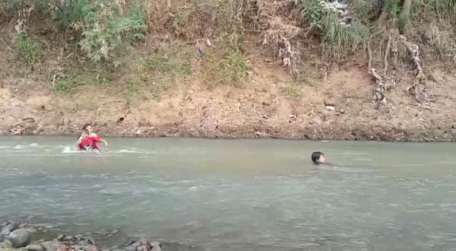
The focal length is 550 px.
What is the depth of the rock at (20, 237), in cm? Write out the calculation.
Edges: (7, 237), (31, 237)
Actual size ≈ 26.0 cm
Apparent size = 31 - 7 = 24 px
Depth = focal length · actual size / apparent size = 550 · 26.0 / 24 = 595.8 cm
